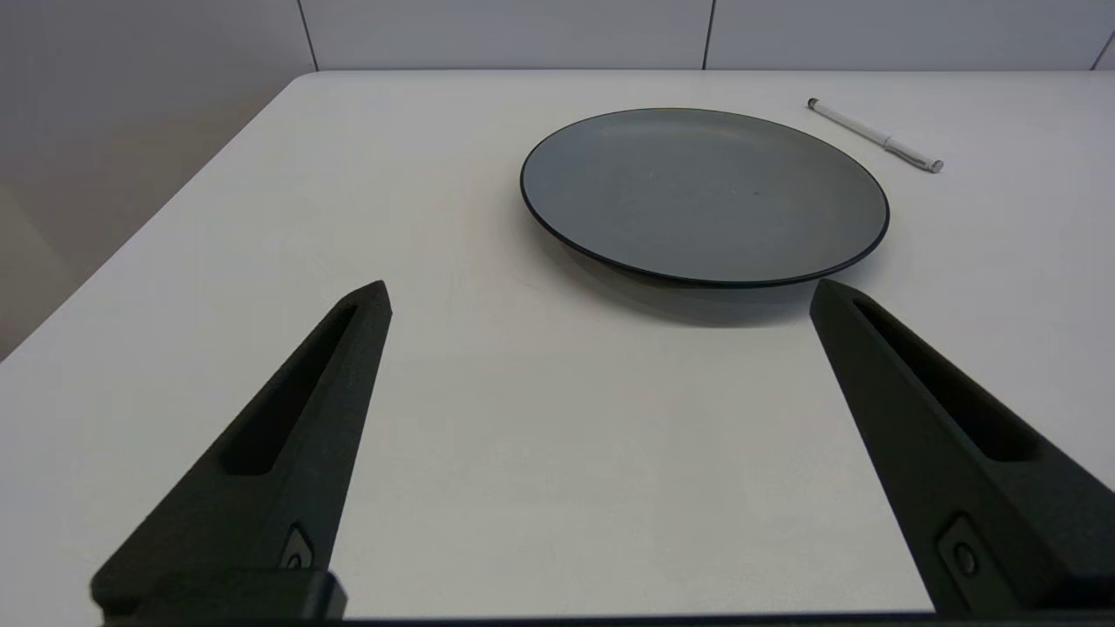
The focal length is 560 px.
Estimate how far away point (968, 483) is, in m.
0.075
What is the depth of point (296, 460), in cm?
7.5
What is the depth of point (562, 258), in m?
0.333
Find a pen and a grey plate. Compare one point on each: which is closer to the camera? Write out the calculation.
Pen: at (930, 164), depth ~ 41.3 cm
Grey plate: at (702, 197), depth ~ 37.2 cm
Depths: 37.2 < 41.3
Closer to the camera: grey plate
